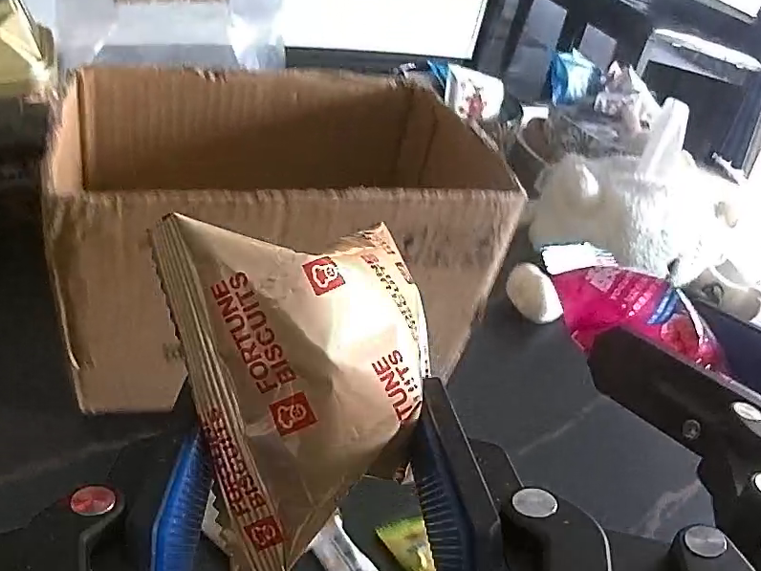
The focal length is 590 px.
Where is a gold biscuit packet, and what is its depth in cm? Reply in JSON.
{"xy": [306, 351], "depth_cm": 9.9}
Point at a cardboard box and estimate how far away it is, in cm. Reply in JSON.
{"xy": [300, 161], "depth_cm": 40.6}
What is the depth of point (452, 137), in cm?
35.8
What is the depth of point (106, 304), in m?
0.26
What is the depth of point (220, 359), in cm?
10.2
